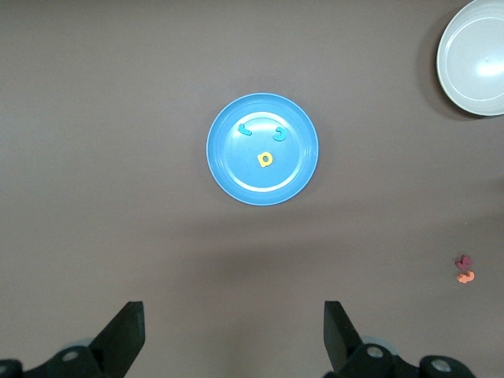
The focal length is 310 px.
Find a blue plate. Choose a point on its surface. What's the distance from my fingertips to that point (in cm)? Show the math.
Where the fingertips would meet: pixel (235, 307), depth ≈ 16.4 cm
Blue plate: pixel (236, 169), depth ≈ 56.1 cm
Ahead = object depth - fingertip depth = 56.1 - 16.4 = 39.7 cm
Right of the fingertips ≈ -2.2 cm
Down from the fingertips ≈ -10.4 cm
Total distance = sqrt(ahead^2 + right^2 + down^2) = sqrt(39.7^2 + (-2.2)^2 + (-10.4)^2) = 41.1 cm
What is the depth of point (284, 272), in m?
0.59
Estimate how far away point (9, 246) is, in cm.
58.5
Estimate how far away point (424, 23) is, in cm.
53.1
